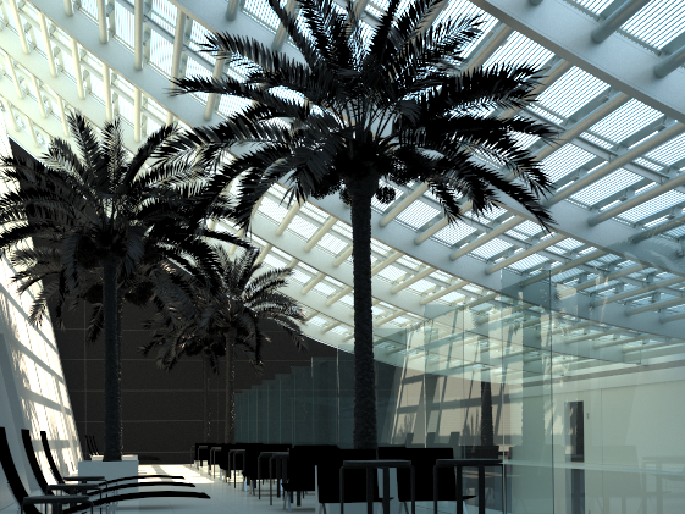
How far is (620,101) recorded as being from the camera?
15.4 m

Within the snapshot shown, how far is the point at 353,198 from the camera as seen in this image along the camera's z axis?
547 inches

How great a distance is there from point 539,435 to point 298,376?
46.8ft

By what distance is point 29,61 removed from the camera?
1227 inches

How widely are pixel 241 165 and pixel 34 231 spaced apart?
565 centimetres

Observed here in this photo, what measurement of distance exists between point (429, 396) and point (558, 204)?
837 cm

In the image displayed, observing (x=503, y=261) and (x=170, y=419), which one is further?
(x=170, y=419)

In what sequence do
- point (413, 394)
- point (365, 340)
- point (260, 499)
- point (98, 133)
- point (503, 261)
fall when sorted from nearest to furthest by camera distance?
point (365, 340)
point (413, 394)
point (260, 499)
point (503, 261)
point (98, 133)

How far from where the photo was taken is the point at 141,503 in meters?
16.4

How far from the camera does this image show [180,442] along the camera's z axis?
4250 cm

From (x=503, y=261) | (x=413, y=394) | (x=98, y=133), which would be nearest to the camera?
(x=413, y=394)

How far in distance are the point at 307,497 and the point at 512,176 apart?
6.87m

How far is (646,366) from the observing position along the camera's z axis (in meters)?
8.48

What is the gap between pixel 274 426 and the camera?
29542 millimetres

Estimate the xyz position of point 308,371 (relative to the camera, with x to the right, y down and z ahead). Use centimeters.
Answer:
(-78, 263, 2427)

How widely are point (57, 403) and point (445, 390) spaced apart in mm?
23653

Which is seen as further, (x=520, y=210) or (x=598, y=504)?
(x=520, y=210)

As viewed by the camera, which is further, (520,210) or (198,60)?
(198,60)

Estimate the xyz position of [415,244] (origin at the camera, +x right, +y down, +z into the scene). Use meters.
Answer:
(1.78, -0.26, 26.09)

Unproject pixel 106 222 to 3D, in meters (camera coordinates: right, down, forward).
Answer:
(-4.15, -0.57, 19.08)

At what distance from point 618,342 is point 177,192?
10902 mm

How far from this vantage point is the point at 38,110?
37.1m

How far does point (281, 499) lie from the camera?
55.9 ft
